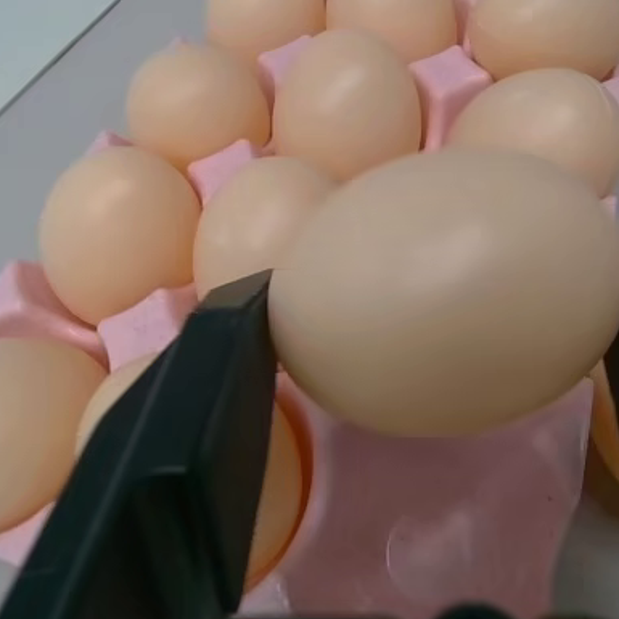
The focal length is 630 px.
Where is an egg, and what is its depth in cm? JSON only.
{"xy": [452, 291], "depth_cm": 7.5}
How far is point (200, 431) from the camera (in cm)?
6.5
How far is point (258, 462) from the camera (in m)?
0.083
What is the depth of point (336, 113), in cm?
14.6
